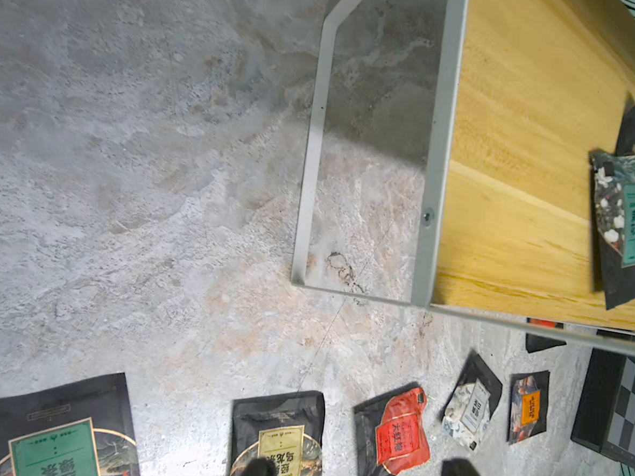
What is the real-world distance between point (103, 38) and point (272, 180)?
12.6 cm

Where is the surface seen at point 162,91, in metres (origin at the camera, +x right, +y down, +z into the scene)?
(-0.099, -0.088, 0.259)

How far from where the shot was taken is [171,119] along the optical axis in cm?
26.1

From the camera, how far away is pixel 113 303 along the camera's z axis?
24.2 cm

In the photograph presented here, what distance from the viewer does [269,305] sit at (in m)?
0.28

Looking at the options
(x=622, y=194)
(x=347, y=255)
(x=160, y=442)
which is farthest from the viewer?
(x=347, y=255)

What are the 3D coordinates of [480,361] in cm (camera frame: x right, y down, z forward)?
(18.7, 13.3, 38.6)

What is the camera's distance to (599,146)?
8.36 inches

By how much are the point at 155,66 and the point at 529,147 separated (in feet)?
0.76

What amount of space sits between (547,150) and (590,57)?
7.1 cm

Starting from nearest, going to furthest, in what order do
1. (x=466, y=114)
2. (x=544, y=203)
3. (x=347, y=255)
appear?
(x=466, y=114) → (x=544, y=203) → (x=347, y=255)

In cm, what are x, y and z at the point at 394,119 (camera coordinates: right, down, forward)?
(7.3, -10.3, 34.3)

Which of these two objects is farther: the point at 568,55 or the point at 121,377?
the point at 121,377

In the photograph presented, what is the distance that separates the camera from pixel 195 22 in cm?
27.0

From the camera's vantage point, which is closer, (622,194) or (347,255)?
(622,194)

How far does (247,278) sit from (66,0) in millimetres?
185

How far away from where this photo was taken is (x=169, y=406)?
0.25 metres

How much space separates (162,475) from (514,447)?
0.41 metres

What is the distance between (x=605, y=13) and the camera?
21.5 cm

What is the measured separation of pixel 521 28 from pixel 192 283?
9.48 inches

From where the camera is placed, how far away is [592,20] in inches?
8.15

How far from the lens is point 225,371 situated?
10.59 inches
